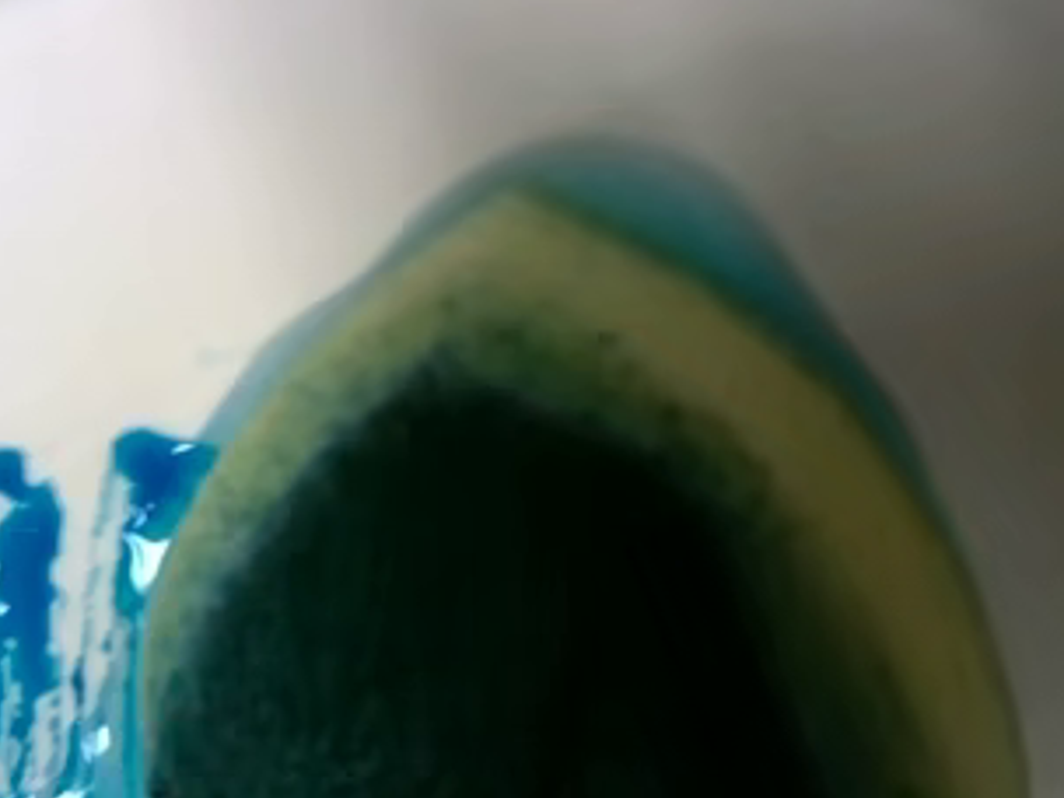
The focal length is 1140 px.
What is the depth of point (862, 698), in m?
0.083
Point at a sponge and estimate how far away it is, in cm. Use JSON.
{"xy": [586, 775], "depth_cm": 7.8}
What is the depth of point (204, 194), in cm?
7.5
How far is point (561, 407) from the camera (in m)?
0.075
